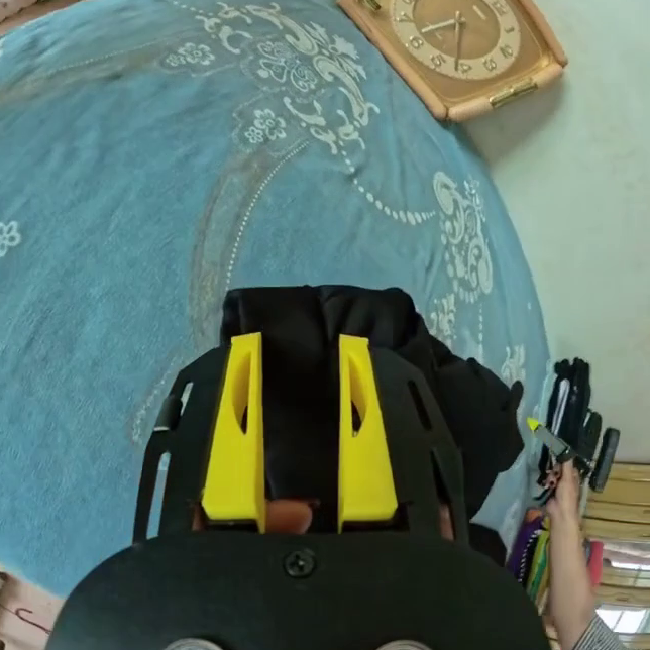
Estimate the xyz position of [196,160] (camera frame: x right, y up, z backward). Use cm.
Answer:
(-10.0, 13.5, -19.4)

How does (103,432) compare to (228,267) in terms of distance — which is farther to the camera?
(228,267)

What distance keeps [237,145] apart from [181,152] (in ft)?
0.176

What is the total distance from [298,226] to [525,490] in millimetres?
1097

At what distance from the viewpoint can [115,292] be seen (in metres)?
0.150

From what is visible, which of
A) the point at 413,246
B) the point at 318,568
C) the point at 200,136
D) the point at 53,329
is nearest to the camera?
the point at 318,568

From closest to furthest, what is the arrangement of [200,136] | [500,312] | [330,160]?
[200,136]
[330,160]
[500,312]

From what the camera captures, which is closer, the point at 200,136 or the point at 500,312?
the point at 200,136

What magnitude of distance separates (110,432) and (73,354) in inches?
2.13

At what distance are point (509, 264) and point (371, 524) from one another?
2.533 ft

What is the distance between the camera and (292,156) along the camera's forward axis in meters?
0.255

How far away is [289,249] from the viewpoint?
24.0 cm

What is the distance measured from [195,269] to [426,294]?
29.6cm

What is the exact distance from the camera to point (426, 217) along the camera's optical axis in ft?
1.317

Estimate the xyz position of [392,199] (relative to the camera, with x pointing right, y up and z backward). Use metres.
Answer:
(0.090, 0.165, -0.350)

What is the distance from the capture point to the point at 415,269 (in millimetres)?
363

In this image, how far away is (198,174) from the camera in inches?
7.65

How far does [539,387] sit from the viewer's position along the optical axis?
0.818 meters

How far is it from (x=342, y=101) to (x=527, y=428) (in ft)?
3.071

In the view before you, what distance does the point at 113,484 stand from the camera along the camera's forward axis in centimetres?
13.0

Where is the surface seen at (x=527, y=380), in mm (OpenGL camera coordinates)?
(596, -146, -703)

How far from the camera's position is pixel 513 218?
0.723 meters

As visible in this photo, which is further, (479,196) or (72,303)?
(479,196)
